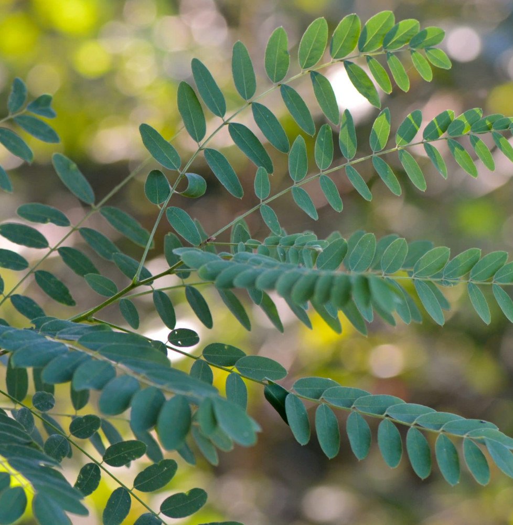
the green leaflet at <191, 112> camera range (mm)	498
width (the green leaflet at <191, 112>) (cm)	1
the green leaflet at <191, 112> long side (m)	0.03
